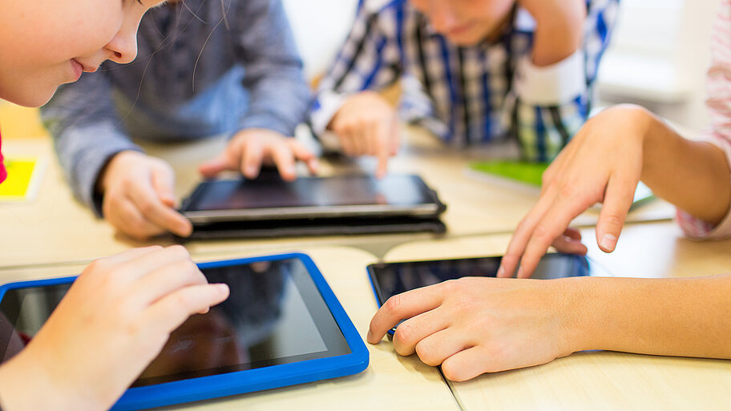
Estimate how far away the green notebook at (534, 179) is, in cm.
82.1
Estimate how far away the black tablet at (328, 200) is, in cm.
66.0
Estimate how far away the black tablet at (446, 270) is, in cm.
50.9
